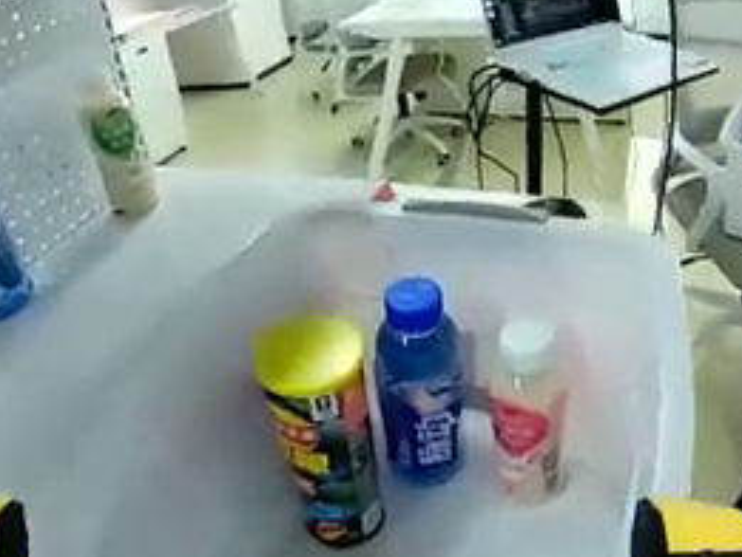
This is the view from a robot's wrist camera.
**If a cursor that belongs on the blue-capped bottle near x=419, y=379 sat on the pale drink bottle near x=120, y=149 instead, which way would it be off, right or left?**
left

**Suppose a robot must pull the pale drink bottle near x=120, y=149, not push it, so it ends up further off-centre in the image. Which side of the pale drink bottle near x=120, y=149 should the gripper hold, right or left?**
left

**If you rotated this photo by 180 degrees, would the pale drink bottle near x=120, y=149 be the higher of the two, compared with the blue-capped bottle near x=419, y=379?**
no

**Would the blue-capped bottle near x=419, y=379 need a longer hook than the pale drink bottle near x=120, y=149 to pull it in to the camera?**
no

